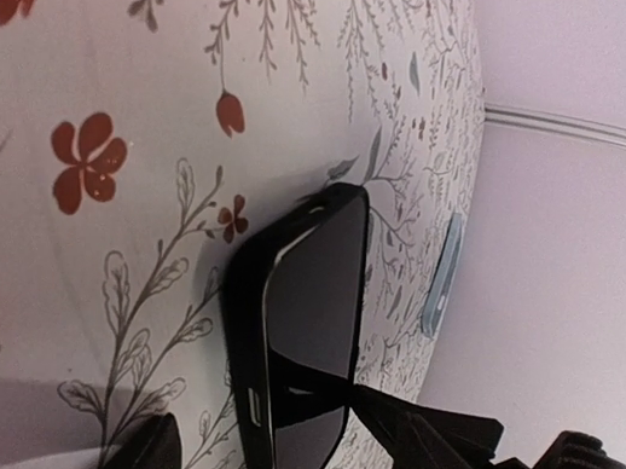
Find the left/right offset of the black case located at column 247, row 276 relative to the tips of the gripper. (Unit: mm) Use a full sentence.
The left/right gap between the gripper fingers and the black case measures 10 millimetres to the left.
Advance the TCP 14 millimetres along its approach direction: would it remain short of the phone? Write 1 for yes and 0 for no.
1
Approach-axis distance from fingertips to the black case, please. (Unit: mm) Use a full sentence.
Looking down the gripper's axis, the fingertips are behind the black case by 25 millimetres.
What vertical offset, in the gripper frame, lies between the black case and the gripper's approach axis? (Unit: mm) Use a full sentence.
To line the gripper up with the black case in its own frame, it must move 32 millimetres up.
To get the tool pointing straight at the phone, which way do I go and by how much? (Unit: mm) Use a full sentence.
Lining up the fingers on the phone means moving them 2 millimetres to the right and 22 millimetres up.
